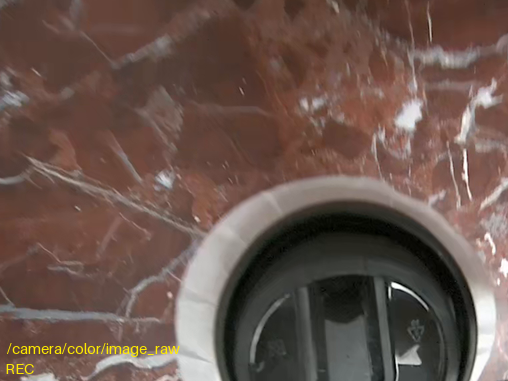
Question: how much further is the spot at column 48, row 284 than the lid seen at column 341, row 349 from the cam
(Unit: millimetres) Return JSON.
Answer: {"answer_mm": 230}

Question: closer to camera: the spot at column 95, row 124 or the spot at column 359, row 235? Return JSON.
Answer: {"answer": "spot at column 359, row 235"}

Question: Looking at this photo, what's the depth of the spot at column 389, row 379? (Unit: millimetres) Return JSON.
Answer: {"answer_mm": 127}

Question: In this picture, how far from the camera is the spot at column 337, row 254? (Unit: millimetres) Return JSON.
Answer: {"answer_mm": 128}

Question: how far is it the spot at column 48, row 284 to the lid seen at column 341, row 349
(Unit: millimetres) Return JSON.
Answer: {"answer_mm": 288}

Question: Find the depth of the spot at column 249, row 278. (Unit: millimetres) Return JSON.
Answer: {"answer_mm": 142}

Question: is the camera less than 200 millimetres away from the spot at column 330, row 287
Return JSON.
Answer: {"answer": true}

